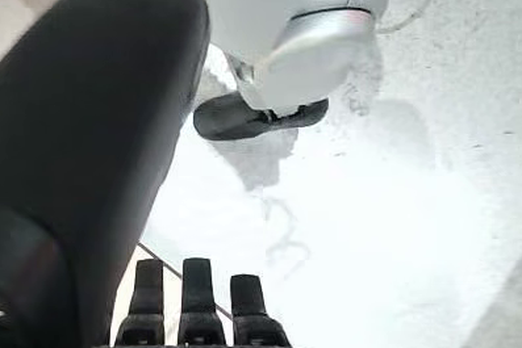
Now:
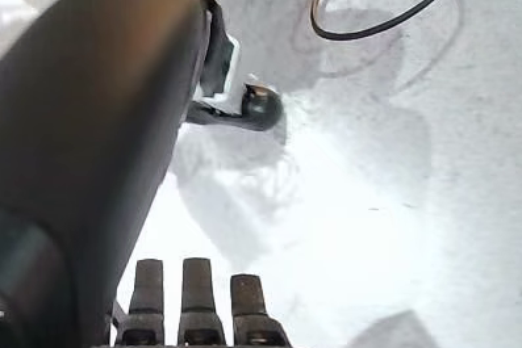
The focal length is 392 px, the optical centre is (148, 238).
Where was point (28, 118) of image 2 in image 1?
on the gripper
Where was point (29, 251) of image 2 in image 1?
on the gripper
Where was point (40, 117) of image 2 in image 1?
on the gripper
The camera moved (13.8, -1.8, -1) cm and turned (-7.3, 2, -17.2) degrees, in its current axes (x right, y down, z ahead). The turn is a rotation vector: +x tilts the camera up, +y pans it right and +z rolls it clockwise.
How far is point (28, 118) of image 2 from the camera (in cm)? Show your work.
Match in image 1: it moves with the camera, so can't triangulate
Depth ~ 5.5 cm
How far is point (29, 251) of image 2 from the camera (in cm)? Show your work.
Match in image 1: it moves with the camera, so can't triangulate
Depth ~ 4.8 cm
